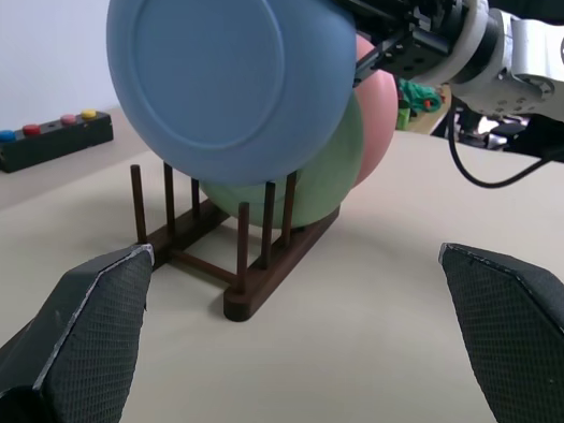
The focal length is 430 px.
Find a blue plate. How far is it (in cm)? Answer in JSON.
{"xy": [232, 54], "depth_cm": 22.8}
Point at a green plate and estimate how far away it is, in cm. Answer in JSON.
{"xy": [326, 179], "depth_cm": 33.9}
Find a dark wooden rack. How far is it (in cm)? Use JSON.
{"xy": [254, 281], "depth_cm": 31.7}
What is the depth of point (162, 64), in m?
0.245
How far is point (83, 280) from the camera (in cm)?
7.4
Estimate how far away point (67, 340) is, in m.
0.063
